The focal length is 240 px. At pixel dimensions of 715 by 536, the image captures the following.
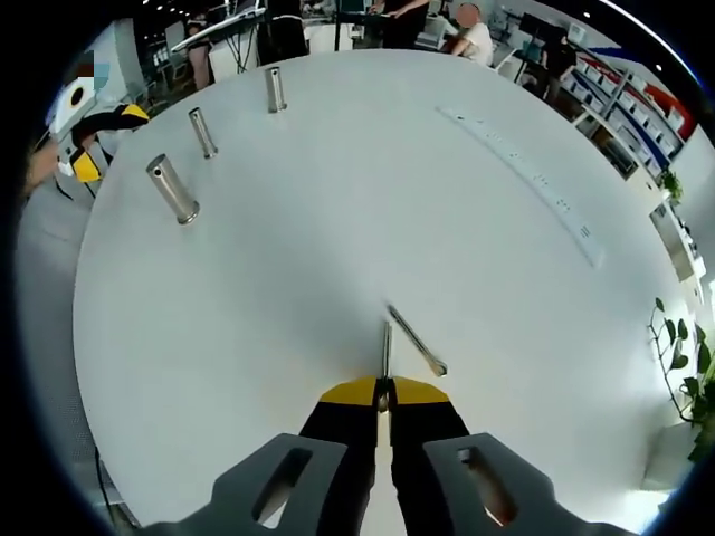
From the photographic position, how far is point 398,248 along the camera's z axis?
6.28 inches

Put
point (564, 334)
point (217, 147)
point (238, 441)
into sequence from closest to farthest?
point (238, 441) < point (564, 334) < point (217, 147)

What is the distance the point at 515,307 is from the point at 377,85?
373mm

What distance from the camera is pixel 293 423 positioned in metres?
0.107

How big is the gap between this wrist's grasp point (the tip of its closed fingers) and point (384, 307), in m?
0.044

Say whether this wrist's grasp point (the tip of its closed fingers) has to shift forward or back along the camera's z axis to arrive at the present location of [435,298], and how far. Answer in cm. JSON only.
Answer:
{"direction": "forward", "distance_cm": 2.1}

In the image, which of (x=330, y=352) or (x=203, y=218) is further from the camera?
(x=203, y=218)

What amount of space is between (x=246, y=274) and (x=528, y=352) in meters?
0.203

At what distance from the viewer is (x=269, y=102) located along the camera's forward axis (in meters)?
0.223

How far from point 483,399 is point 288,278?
145 millimetres

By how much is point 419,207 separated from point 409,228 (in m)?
0.024

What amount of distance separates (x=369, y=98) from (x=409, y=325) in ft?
0.996

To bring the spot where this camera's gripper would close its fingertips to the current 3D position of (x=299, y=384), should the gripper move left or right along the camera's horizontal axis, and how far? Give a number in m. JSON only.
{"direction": "left", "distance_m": 0.044}

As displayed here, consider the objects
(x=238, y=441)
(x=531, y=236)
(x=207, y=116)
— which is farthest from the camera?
(x=207, y=116)

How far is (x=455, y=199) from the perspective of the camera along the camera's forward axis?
186mm

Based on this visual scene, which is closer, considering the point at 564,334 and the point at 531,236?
the point at 564,334

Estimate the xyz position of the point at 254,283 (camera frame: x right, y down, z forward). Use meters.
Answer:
(-0.077, 0.006, 0.140)

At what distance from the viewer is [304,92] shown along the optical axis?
0.270m

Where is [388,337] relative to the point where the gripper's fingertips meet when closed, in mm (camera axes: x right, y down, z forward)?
(5, -25, 8)

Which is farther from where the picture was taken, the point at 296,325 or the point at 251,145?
the point at 251,145

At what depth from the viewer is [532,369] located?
12.9 cm

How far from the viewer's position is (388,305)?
0.465 feet

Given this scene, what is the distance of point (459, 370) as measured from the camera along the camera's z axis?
128 millimetres

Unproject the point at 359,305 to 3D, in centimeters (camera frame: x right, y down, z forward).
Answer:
(-0.8, 1.9, 14.0)

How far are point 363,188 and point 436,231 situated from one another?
0.067 meters

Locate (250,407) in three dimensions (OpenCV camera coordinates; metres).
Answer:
(-0.070, 0.077, 0.107)

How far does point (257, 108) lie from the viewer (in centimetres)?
24.4
